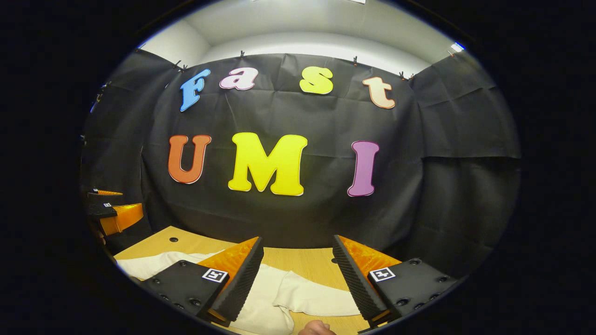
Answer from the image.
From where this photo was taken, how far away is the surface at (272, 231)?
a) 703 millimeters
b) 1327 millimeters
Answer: a
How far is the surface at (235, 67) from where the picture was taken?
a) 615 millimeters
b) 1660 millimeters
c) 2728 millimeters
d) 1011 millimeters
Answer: a
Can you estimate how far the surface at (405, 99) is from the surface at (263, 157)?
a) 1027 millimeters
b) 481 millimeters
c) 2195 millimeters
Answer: a
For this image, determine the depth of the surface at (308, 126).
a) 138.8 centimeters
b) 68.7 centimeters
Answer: b
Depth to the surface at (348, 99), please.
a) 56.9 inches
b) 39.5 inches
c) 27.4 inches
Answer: c
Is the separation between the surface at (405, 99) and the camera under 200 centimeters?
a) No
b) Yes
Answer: b
